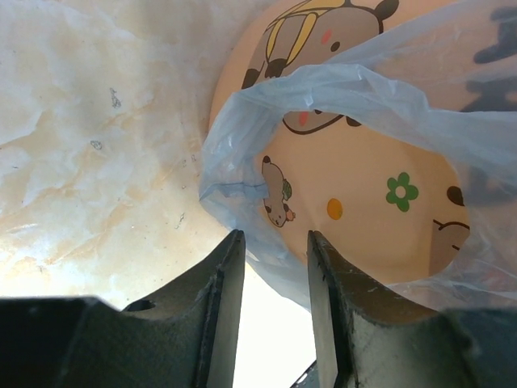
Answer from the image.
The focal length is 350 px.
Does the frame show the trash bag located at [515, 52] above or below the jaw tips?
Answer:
The trash bag located at [515, 52] appears above the jaw tips in the frame.
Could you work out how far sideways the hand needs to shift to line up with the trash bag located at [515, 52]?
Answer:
Just about 62 millimetres right.
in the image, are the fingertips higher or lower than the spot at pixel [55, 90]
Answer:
The fingertips are lower in the image.
